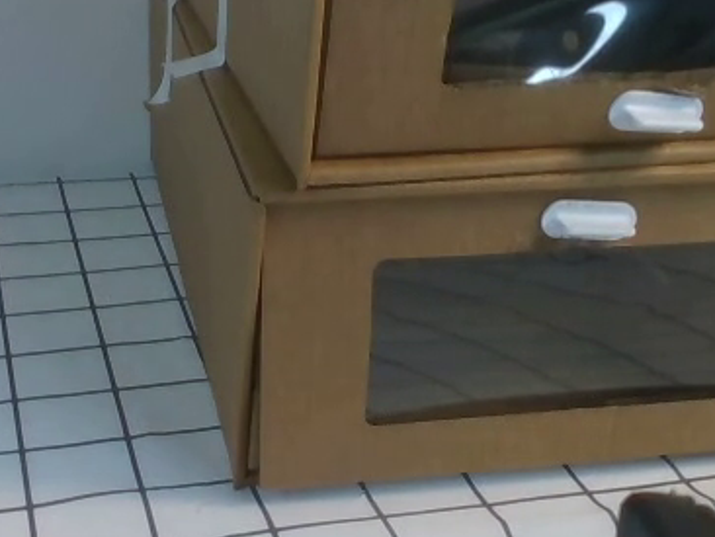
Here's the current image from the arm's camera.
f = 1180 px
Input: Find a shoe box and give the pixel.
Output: column 395, row 6
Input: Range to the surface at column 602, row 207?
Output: About 47.5 cm.
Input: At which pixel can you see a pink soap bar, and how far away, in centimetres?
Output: I can't find the pink soap bar in this picture.
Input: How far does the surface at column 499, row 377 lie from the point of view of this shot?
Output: About 50.5 cm.
